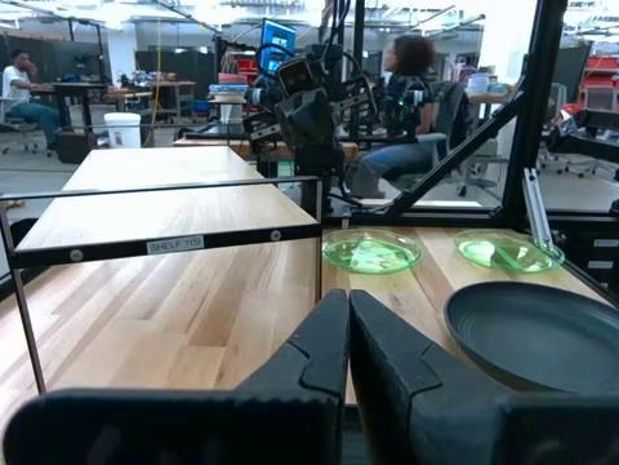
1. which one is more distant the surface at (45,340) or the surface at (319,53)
The surface at (319,53)
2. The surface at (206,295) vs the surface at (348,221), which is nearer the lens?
The surface at (206,295)
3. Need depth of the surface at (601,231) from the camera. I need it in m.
0.744 m
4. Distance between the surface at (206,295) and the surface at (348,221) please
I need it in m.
0.332 m
